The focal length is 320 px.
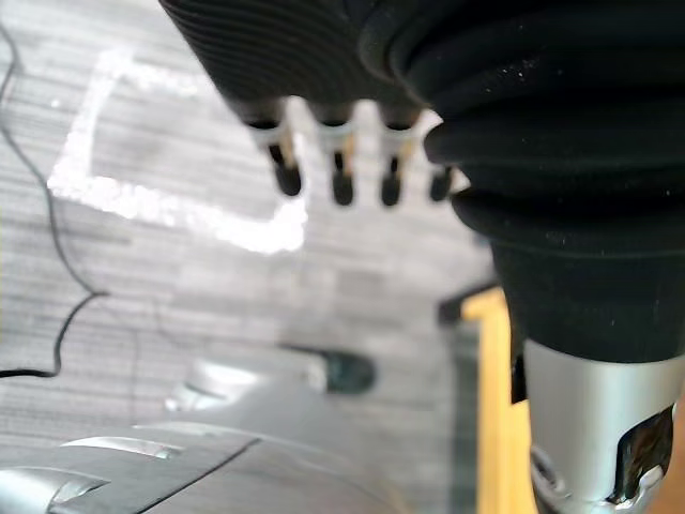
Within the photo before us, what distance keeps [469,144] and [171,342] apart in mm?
560

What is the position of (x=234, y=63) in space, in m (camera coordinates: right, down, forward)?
(-0.031, -0.053, 0.084)

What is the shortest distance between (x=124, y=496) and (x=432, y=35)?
15.2cm

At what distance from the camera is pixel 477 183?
6.8 centimetres

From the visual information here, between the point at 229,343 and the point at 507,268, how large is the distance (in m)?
0.525

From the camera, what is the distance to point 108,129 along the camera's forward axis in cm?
56.4

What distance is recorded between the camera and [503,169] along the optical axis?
6.0 centimetres

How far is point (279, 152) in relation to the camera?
0.145m

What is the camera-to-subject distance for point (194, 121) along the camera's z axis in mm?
607

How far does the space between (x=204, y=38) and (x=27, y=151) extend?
2.256ft

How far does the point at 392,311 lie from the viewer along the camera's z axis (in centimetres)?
60.2

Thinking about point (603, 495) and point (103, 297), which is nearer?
point (603, 495)

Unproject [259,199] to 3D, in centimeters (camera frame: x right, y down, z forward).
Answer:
(-17.3, -12.6, 60.1)

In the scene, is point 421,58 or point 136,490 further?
point 136,490

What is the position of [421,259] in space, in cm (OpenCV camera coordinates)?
(13.8, -1.5, 64.5)

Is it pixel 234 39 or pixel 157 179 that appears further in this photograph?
pixel 157 179

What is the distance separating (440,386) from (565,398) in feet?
1.813

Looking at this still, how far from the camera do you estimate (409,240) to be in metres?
0.653

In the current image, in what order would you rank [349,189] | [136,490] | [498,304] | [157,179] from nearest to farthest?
[136,490]
[349,189]
[498,304]
[157,179]

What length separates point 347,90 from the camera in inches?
3.65

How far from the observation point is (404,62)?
6.7cm

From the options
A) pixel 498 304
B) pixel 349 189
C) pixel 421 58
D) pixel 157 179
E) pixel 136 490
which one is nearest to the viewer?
pixel 421 58

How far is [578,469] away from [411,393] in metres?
0.527
